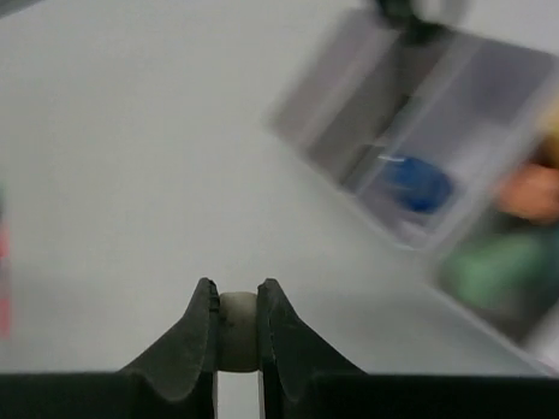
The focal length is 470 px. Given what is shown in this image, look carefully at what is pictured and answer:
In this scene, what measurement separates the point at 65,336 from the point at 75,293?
44 mm

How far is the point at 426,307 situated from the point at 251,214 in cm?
14.7

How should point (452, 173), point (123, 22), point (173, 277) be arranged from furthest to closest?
point (123, 22)
point (173, 277)
point (452, 173)

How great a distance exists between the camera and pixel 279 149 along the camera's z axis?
377 millimetres

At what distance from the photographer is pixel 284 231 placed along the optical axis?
365 mm

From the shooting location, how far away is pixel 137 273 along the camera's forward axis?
1.383ft

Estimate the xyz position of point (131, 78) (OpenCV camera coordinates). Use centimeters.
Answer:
(-14.7, -13.0, 46.1)

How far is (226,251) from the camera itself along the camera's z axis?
1.259 feet

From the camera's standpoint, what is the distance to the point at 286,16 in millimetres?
393

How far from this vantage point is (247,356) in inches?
4.27

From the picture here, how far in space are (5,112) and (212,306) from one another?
0.56 m

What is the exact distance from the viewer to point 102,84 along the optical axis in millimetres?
479

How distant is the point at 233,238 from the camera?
1.255 ft

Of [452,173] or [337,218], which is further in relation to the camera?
[337,218]

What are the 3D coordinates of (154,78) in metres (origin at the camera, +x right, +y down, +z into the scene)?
(-0.120, -0.125, 0.448)

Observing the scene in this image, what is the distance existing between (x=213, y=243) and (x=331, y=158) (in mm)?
123

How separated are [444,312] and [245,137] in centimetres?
20.1

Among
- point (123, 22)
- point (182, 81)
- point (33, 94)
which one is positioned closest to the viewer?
point (182, 81)

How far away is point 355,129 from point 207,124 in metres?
0.14

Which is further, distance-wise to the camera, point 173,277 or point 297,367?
point 173,277

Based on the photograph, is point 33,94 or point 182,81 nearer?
point 182,81

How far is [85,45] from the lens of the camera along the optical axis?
1.642ft

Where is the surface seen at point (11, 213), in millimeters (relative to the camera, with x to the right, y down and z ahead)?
(-305, 5, 515)
